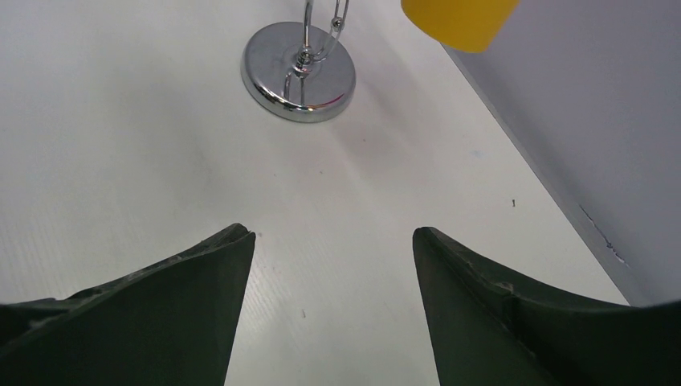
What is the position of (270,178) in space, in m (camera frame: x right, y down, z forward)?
(-0.076, -0.014, 0.390)

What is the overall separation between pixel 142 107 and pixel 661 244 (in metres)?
0.662

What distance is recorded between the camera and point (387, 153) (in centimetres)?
45.3

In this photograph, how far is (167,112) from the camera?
0.384m

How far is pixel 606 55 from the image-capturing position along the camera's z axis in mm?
421

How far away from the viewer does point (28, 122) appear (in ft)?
1.106

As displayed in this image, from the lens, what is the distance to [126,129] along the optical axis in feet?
1.191

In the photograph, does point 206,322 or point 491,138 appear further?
point 491,138

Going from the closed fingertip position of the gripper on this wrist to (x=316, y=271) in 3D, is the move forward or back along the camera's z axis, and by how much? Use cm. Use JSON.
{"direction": "forward", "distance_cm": 21.6}

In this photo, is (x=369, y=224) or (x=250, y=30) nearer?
(x=369, y=224)

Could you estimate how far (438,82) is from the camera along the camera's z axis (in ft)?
1.757

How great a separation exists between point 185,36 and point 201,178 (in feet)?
0.643

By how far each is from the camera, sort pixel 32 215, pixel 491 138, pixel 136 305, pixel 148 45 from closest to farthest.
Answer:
pixel 136 305
pixel 32 215
pixel 148 45
pixel 491 138

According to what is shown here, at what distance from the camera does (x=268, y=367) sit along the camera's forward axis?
1.042 ft

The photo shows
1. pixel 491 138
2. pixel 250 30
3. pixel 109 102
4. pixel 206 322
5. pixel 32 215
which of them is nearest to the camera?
pixel 206 322

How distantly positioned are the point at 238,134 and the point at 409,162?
0.720 feet

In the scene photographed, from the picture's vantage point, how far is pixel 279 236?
1.208 ft

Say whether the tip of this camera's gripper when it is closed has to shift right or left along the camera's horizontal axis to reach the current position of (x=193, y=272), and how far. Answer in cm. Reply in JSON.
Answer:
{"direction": "left", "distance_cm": 3.6}

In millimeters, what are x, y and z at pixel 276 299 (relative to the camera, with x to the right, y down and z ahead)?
(-61, 107, 343)

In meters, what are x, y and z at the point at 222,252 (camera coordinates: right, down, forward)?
(-0.037, 0.020, 0.111)

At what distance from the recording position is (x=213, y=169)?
0.375 metres

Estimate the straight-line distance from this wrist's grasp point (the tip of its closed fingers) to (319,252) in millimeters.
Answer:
231

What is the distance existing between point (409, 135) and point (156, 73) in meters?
0.324

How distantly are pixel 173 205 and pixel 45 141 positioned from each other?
0.448 ft

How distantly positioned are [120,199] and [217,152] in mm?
105

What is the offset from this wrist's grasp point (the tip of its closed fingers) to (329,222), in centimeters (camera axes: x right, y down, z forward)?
(-0.7, 1.6, 24.2)
